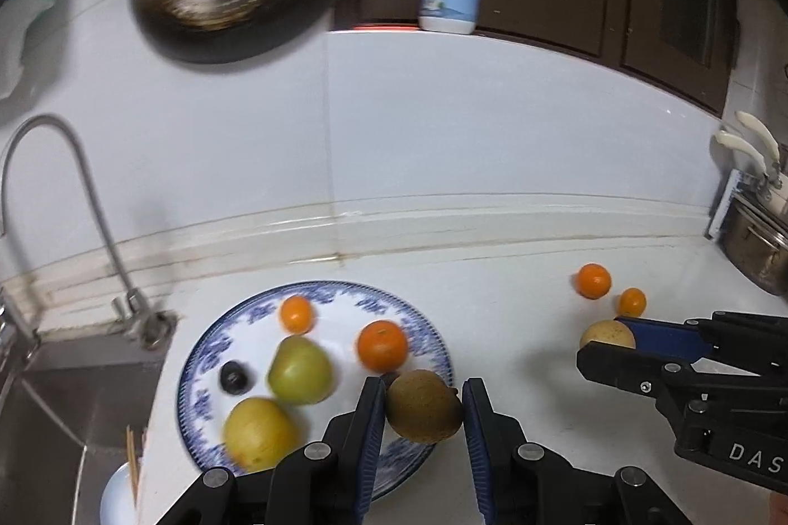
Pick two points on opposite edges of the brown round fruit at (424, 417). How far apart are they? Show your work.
Actual size: about 2.7 cm
Endpoints: (424, 370), (424, 443)
Apparent size = 443 - 370 = 73 px
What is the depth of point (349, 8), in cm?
26.6
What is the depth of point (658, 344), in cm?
14.5
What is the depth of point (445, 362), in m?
0.259
